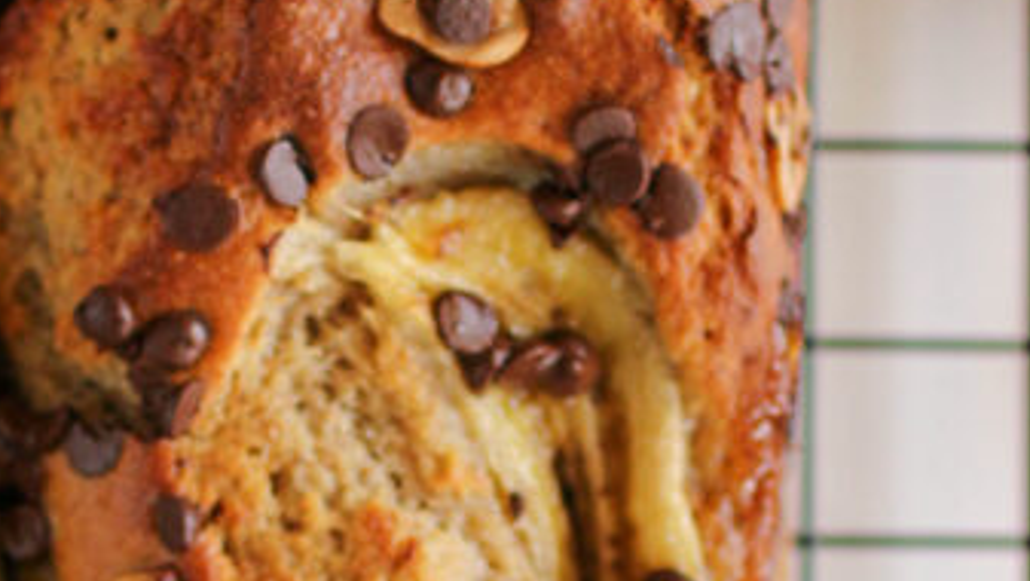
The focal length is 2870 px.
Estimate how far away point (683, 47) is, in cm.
29.5
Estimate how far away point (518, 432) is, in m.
0.30
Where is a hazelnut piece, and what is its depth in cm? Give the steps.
Location: (459, 13)
Edges: (383, 1), (530, 25)
Size in the image = √((530 - 383)² + (25 - 1)²) = 149 px
Physical size ≈ 1.5 cm
Depth = focal length × physical size / size in the image = 2870 × 1.5 / 149 = 28.9 cm
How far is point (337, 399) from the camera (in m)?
0.30
